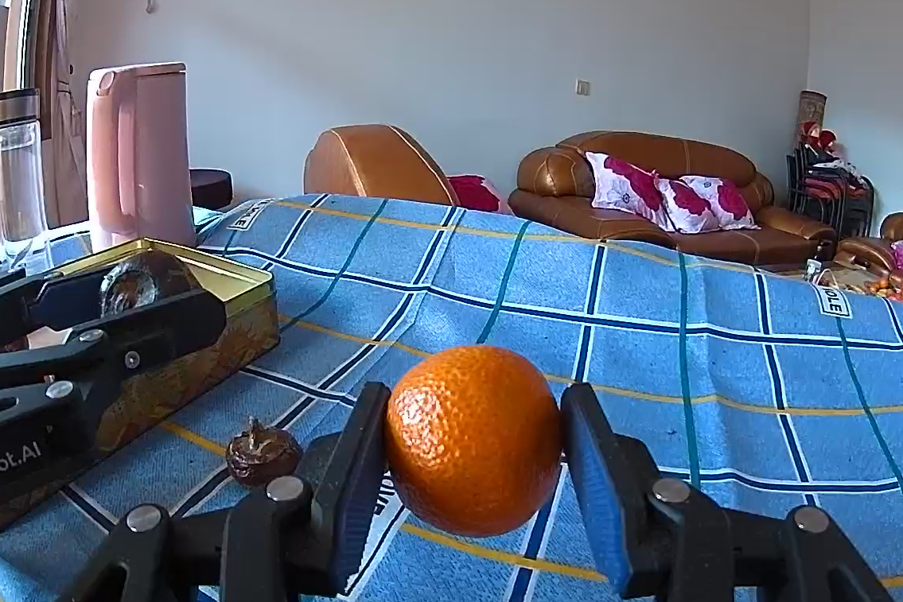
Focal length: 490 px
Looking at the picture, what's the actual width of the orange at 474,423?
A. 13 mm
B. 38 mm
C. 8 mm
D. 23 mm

B.

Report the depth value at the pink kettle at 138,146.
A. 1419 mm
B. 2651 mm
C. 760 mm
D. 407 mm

D.

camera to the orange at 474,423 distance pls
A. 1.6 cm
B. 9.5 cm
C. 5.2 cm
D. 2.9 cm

B.

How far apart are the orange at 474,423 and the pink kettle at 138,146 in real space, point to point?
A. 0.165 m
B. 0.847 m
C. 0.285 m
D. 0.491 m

D.

